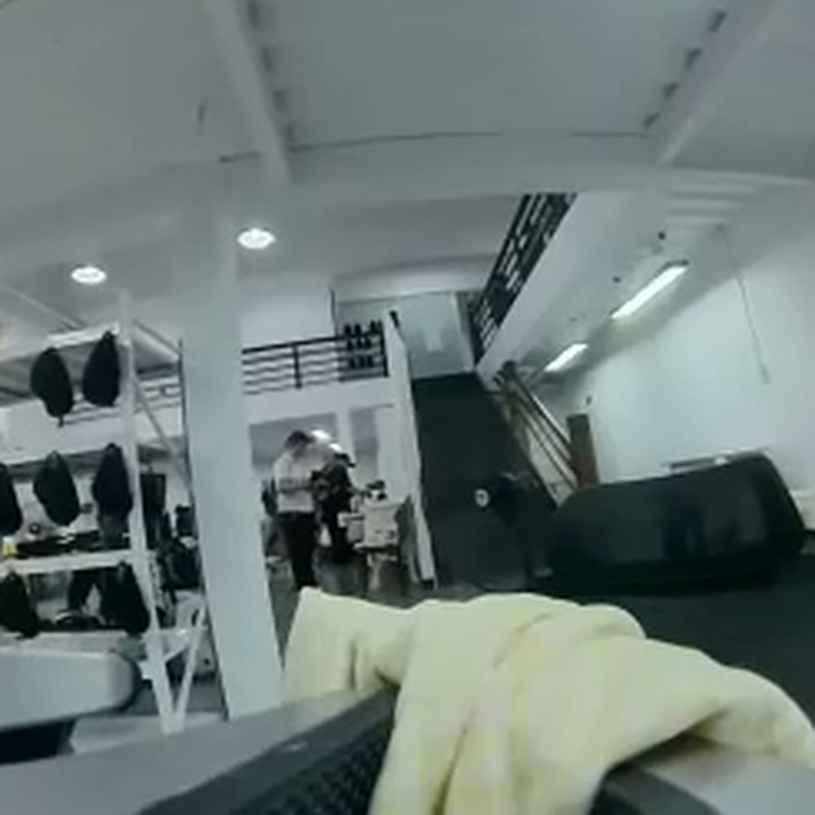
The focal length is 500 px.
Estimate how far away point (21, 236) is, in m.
2.166
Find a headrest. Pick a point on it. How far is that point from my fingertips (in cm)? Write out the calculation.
Where the fingertips would meet: pixel (421, 679), depth ≈ 10.7 cm
Headrest: pixel (713, 525), depth ≈ 61.8 cm
Ahead = object depth - fingertip depth = 61.8 - 10.7 = 51.1 cm
Right of the fingertips ≈ 35.5 cm
Down from the fingertips ≈ 5.5 cm
Distance = √(ahead² + right² + down²) = √(51.1² + 35.5² + 5.5²) = 62.5 cm
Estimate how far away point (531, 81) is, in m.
2.053
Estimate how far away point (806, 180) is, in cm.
260.2
